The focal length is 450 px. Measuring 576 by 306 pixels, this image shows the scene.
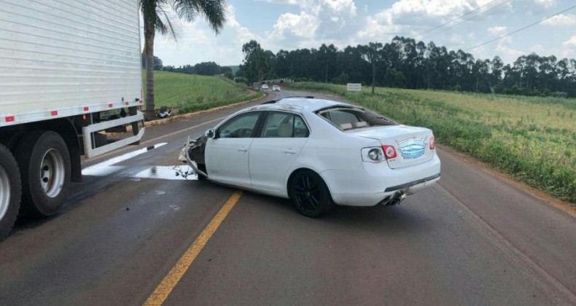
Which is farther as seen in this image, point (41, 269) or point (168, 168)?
point (168, 168)

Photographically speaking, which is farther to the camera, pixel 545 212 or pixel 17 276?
pixel 545 212

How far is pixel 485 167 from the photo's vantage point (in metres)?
10.5

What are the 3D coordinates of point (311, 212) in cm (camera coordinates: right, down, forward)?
(31, 77, 582)

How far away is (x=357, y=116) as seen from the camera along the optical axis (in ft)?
21.2

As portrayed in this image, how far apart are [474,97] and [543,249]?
2724 inches

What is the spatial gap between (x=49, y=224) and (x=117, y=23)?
413cm

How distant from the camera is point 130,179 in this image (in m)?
8.10

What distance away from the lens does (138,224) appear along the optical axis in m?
5.55

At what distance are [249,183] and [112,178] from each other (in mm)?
3014

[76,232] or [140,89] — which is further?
[140,89]

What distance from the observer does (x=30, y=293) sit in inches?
147

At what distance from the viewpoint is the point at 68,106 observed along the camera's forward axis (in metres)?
6.40

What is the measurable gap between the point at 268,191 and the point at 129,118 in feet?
13.1

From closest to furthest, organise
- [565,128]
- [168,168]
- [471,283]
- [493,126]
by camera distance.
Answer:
1. [471,283]
2. [168,168]
3. [493,126]
4. [565,128]

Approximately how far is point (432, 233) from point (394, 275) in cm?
145

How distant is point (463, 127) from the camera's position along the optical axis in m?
15.9

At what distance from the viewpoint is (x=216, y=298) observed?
144 inches

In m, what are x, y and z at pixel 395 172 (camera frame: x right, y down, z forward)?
(1.28, 0.23, 5.34)

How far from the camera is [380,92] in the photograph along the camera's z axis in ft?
244

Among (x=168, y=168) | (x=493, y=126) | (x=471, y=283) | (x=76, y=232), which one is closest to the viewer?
(x=471, y=283)

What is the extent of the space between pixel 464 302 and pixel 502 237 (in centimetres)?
198

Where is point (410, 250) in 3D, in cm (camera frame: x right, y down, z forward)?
(131, 105, 481)
